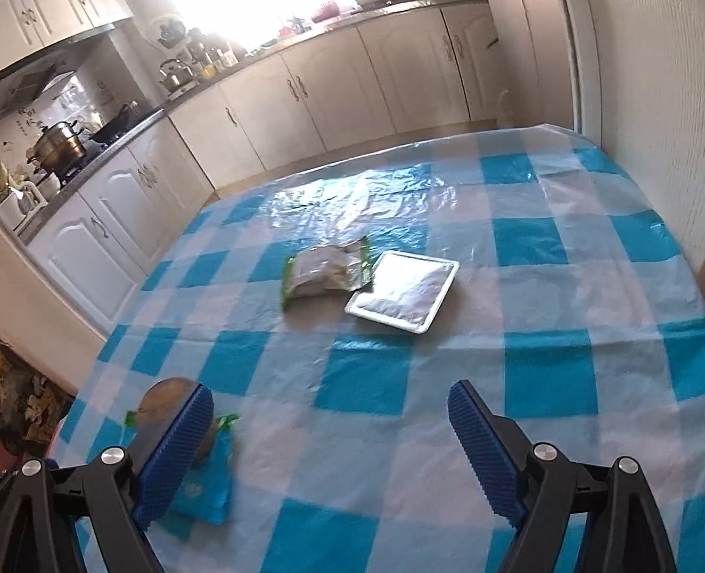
Checking: how far is the kettle at pixel (172, 73) from my camera right now (centimeters)?

159.5 centimetres

the camera and the silver pouch at pixel (404, 292) more than 9 centimetres apart?

yes

Can you estimate how far the silver pouch at pixel (404, 292) is from the kettle at pixel (172, 73) (centimeters)?

232.0 centimetres

Estimate depth: the spot at (404, 565). (in centimeters)

11.0 centimetres

need distance the spot at (459, 391) to the green wrapper at pixel (327, 270)
(in centimeters)

16.1 centimetres

